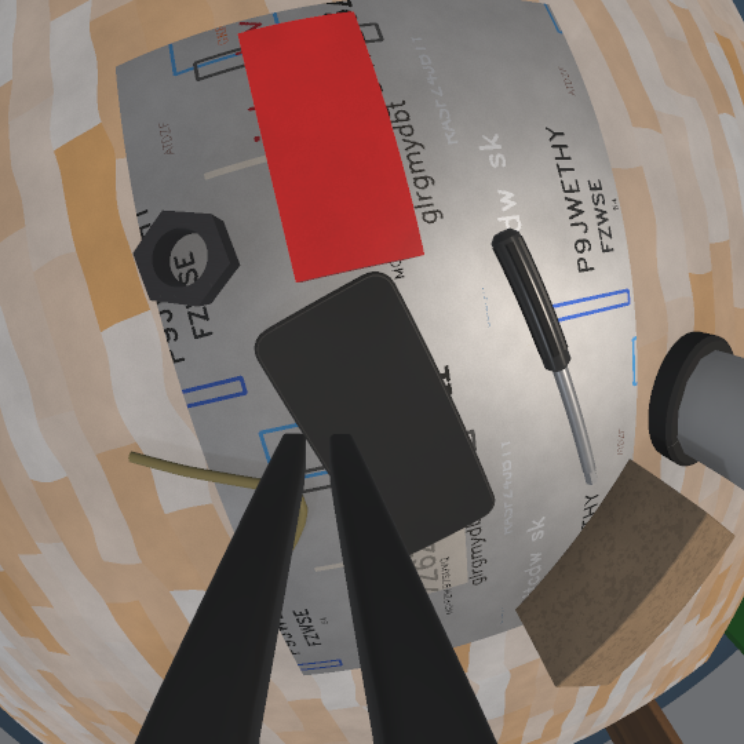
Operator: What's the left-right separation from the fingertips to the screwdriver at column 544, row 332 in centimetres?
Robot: right 10.5 centimeters
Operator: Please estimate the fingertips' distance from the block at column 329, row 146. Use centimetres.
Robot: 10.7 centimeters
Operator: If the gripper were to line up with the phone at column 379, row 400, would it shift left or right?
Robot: right
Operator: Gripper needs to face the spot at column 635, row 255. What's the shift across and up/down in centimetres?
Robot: right 18.0 centimeters, then up 7.6 centimeters
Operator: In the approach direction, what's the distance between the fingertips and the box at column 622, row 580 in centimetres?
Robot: 1.0 centimeters
